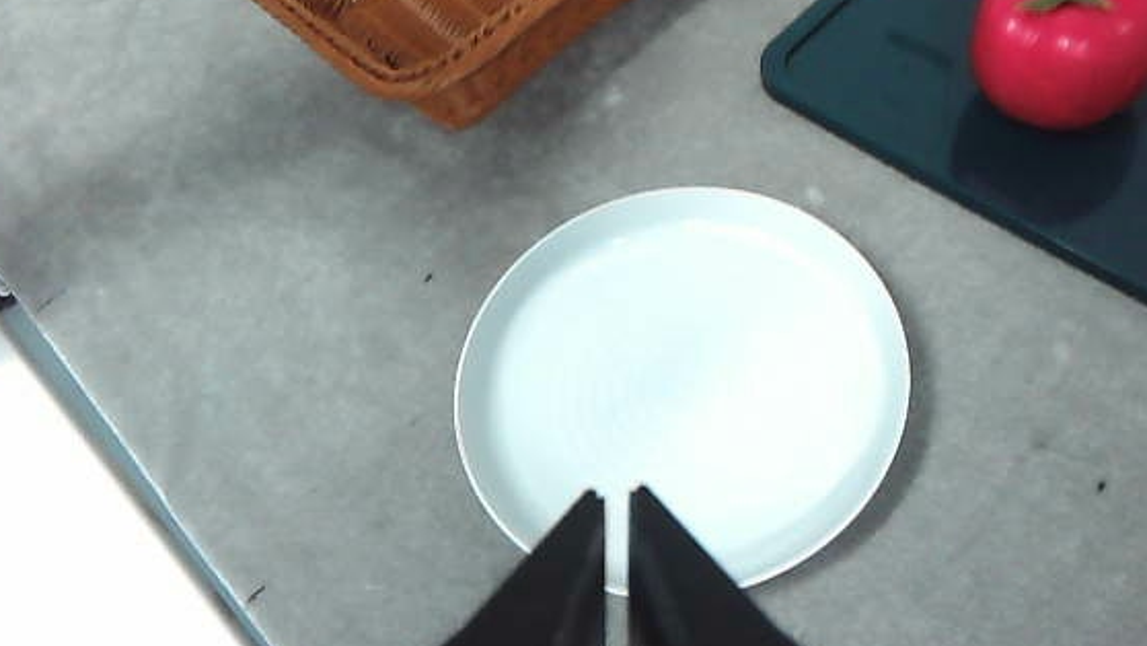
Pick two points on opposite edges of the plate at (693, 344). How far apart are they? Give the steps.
Actual span ≈ 18.6 cm
Edges: (454, 399), (910, 377)
Span in pixels = √((910 - 454)² + (399 - 377)²) = 457 px
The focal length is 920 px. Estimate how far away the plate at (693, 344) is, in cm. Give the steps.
Distance from the camera = focal length · actual span / span in pixels = 920 · 18.6 / 457 = 37.4 cm
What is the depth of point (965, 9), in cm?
46.9
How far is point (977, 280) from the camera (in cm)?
39.2
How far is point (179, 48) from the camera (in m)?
0.596
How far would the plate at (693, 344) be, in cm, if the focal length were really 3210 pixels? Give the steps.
Distance from the camera = focal length · actual span / span in pixels = 3210 · 18.6 / 457 = 130.6 cm
